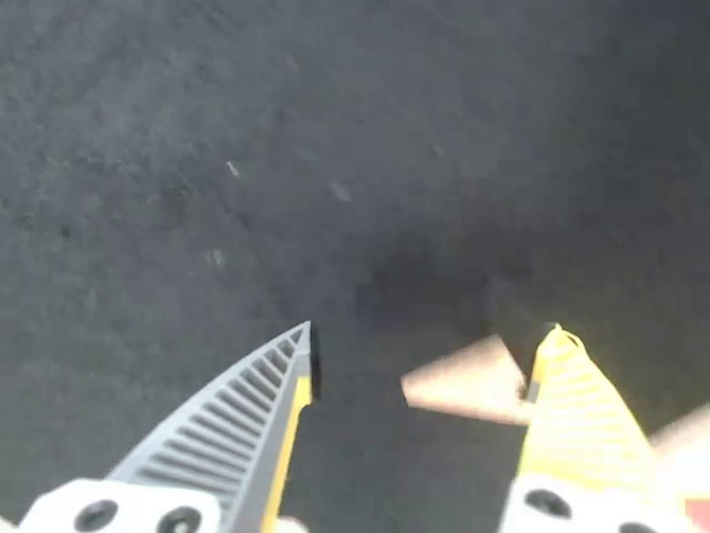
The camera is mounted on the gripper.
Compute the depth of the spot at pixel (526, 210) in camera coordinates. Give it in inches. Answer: 5.2 inches from the camera.
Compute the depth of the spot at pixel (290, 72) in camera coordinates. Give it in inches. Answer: 4.5 inches from the camera.
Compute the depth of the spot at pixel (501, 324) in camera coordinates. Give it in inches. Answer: 5.9 inches from the camera.
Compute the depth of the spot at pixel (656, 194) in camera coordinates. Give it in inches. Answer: 5.1 inches from the camera.
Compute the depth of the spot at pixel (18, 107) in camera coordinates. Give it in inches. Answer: 4.7 inches from the camera.
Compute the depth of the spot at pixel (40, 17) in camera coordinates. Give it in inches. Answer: 4.3 inches from the camera.
